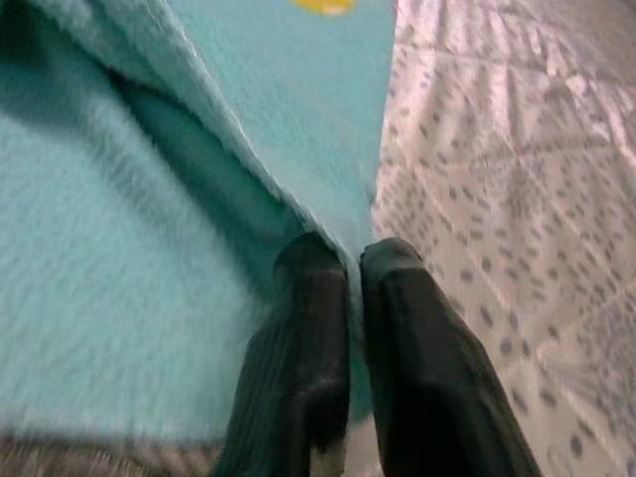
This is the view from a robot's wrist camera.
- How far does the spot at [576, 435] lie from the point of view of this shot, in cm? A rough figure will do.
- 15 cm.
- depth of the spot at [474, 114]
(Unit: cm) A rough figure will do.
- 26 cm.
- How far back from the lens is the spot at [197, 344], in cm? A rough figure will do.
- 10 cm.
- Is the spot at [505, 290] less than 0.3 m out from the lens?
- Yes.
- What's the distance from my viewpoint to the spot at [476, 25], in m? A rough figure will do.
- 0.36 m.
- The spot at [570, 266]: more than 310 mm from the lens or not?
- No.
